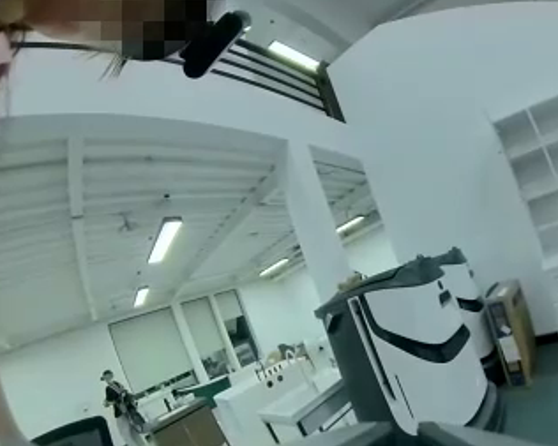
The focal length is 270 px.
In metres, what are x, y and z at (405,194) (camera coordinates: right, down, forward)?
(1.168, -0.316, 2.406)

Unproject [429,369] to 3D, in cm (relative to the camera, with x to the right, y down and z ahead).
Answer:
(60.8, 62.3, 89.1)

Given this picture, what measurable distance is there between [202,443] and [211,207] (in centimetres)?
277.3

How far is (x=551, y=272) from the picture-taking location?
98.0 centimetres

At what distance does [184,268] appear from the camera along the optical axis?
17.498 feet

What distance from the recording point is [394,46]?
2561 millimetres

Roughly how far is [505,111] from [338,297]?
2.032 metres

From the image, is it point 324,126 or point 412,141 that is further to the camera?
point 324,126

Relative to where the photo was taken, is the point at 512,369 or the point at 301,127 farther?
the point at 301,127

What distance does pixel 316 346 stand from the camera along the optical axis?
609.4cm

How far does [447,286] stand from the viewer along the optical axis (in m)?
1.144

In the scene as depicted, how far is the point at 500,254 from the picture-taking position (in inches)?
64.52

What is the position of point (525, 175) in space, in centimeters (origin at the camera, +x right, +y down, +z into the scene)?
(172.7, -48.0, 144.0)

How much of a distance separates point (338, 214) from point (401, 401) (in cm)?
410.0

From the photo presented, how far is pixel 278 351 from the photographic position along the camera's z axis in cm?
516.7

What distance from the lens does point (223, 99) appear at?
6.910ft

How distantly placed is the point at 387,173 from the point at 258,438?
3.835m

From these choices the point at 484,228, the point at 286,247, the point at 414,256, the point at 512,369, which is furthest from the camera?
the point at 286,247

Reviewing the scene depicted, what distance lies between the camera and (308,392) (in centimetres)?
157.4

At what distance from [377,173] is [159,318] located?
5.555 meters

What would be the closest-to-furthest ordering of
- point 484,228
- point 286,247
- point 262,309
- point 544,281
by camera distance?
point 544,281, point 484,228, point 286,247, point 262,309

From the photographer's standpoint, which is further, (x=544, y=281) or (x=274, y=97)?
(x=274, y=97)

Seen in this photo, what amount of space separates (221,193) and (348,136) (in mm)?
1542
